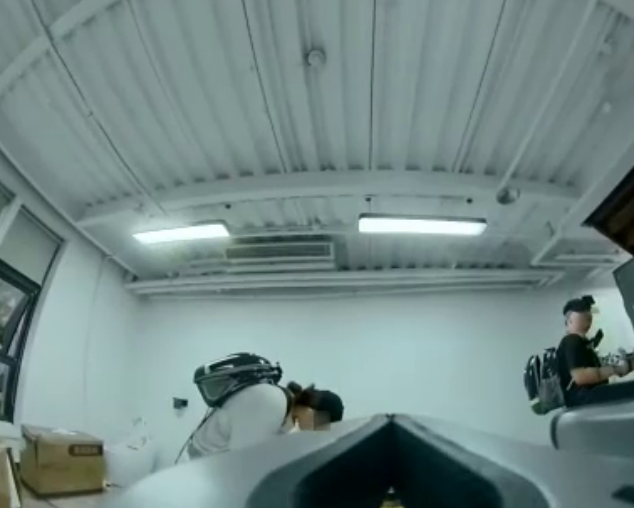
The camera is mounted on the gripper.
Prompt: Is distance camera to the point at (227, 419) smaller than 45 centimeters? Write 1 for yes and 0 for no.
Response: 0

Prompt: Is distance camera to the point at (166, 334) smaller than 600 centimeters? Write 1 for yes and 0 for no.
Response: 1

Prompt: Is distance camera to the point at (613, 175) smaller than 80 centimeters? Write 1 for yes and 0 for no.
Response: 0

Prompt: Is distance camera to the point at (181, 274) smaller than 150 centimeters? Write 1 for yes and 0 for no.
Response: 0

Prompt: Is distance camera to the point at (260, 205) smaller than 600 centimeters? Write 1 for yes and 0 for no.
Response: 1

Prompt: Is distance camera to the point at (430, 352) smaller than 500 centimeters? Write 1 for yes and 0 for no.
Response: 1

